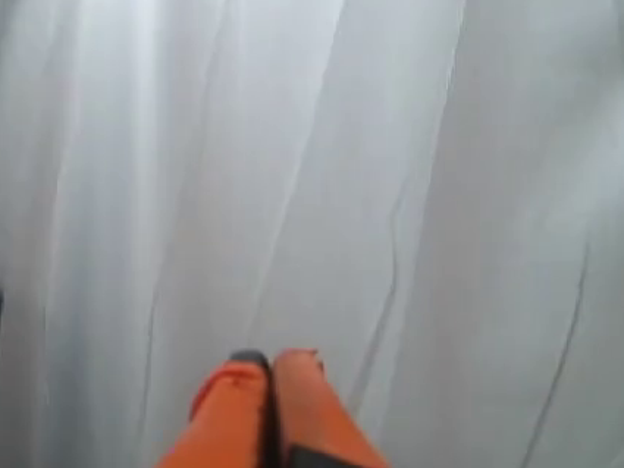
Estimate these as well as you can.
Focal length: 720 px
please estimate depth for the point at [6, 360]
73.1 cm
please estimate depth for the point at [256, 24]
66.2 cm
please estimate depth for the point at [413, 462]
71.5 cm
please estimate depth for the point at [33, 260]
71.5 cm
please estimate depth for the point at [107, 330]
71.0 cm
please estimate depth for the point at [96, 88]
68.3 cm
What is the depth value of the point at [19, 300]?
72.2 cm
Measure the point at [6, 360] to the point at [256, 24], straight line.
42.2 cm
